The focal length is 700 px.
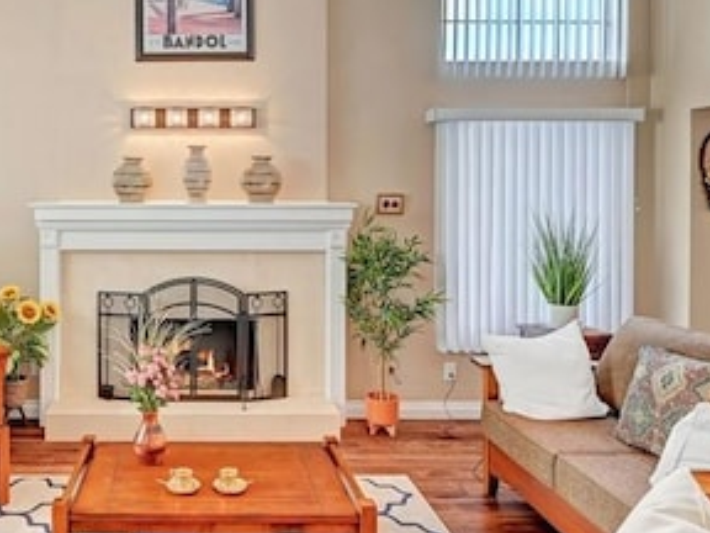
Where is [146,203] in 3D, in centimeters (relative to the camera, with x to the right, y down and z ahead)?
(-123, -37, 399)

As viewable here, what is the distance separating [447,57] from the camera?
15.2 ft

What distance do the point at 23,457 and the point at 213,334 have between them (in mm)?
1269

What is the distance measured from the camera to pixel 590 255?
15.9 feet

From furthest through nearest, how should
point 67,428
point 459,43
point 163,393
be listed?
point 459,43
point 67,428
point 163,393

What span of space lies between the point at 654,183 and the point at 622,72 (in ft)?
2.38

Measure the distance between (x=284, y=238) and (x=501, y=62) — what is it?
1798mm

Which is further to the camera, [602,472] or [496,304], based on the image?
[496,304]

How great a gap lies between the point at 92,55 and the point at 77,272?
52.0 inches

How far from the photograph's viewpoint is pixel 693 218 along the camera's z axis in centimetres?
466

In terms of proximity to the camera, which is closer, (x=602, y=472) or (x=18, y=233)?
(x=602, y=472)

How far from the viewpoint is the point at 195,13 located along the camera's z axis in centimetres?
404

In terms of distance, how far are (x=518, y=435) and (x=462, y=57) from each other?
2.46 metres

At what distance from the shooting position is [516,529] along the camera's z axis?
3.37 meters

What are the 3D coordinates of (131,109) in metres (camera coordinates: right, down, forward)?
(-1.34, -0.94, 4.00)

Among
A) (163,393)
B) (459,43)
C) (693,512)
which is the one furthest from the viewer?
(459,43)

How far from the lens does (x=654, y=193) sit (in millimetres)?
4946

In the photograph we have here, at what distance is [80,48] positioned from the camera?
3918 mm

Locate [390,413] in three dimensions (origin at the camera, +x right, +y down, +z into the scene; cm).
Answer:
(16, 84, 441)

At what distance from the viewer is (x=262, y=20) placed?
414 cm

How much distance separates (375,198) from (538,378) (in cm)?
166

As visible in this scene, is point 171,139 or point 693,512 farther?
point 171,139

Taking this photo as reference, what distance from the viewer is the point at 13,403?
13.4 ft
